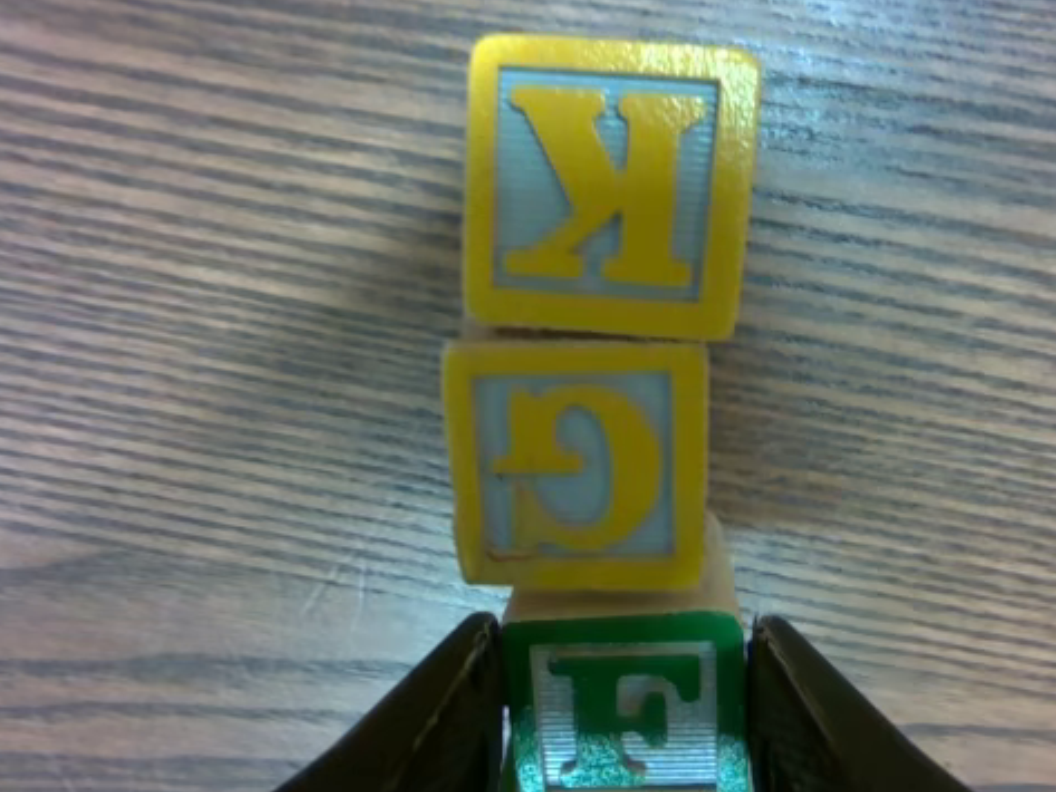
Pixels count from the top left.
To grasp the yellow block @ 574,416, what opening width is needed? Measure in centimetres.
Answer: Something like 2.9 centimetres.
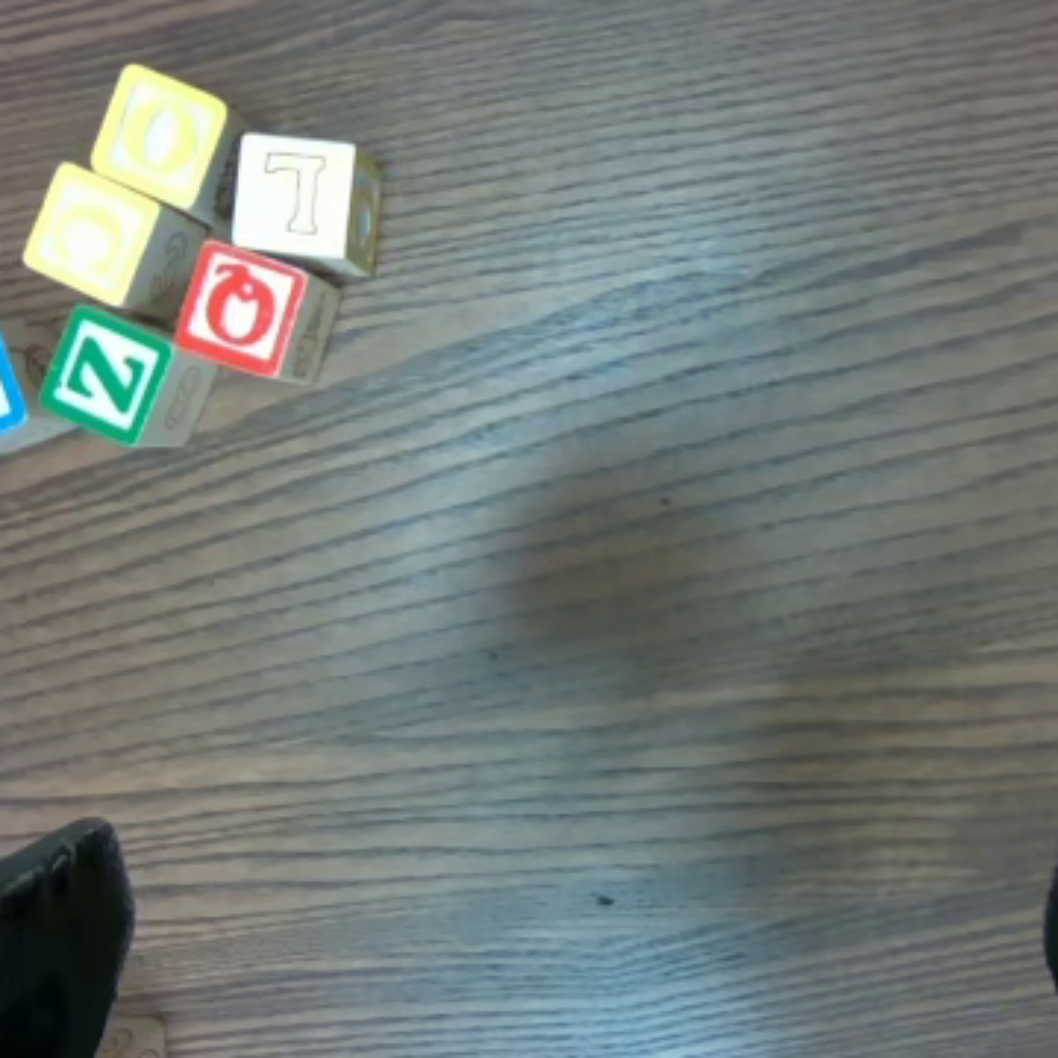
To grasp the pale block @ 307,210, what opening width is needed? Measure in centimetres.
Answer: Something like 3.7 centimetres.
